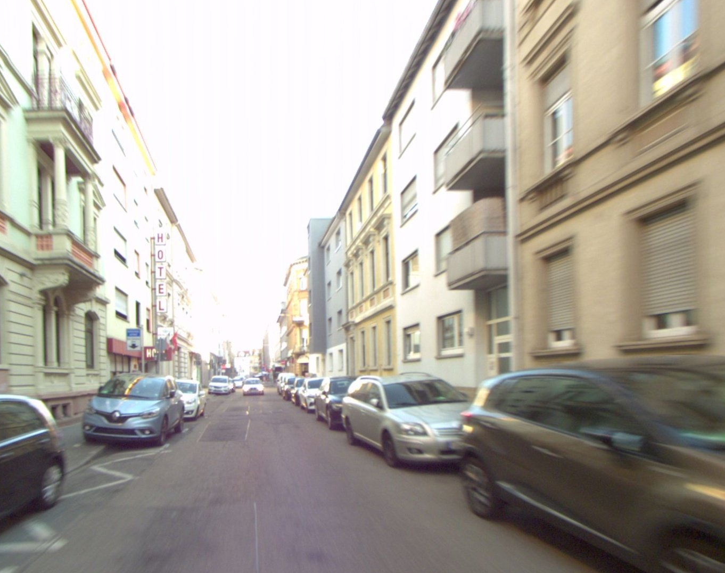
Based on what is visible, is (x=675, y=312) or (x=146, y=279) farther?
(x=146, y=279)

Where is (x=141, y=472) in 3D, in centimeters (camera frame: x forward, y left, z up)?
(750, 384, -318)

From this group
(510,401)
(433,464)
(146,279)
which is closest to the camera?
(510,401)

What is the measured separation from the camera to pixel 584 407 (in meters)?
3.94

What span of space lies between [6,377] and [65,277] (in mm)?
3206

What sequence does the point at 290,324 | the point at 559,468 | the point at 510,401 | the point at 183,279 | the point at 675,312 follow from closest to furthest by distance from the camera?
the point at 559,468, the point at 510,401, the point at 675,312, the point at 183,279, the point at 290,324

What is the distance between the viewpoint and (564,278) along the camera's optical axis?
10907 millimetres

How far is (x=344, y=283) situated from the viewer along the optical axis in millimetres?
32308

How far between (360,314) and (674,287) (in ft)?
66.3

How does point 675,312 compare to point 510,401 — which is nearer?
point 510,401

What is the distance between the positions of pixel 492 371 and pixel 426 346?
429 cm

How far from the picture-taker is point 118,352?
18455mm

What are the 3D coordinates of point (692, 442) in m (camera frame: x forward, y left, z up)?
(4.46, -2.61, -1.32)

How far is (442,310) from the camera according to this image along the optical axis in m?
16.5

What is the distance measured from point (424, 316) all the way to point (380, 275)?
20.5 feet

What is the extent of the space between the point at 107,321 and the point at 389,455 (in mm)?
14726

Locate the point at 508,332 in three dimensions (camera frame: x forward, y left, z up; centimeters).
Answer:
(1322, -347, -123)

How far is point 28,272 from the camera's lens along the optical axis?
11.4 metres

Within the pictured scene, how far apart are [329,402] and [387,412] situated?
169 inches

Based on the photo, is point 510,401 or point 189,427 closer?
point 510,401

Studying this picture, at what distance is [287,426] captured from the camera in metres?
14.7

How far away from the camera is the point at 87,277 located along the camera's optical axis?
1313 centimetres

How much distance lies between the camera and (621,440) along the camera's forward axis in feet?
11.7
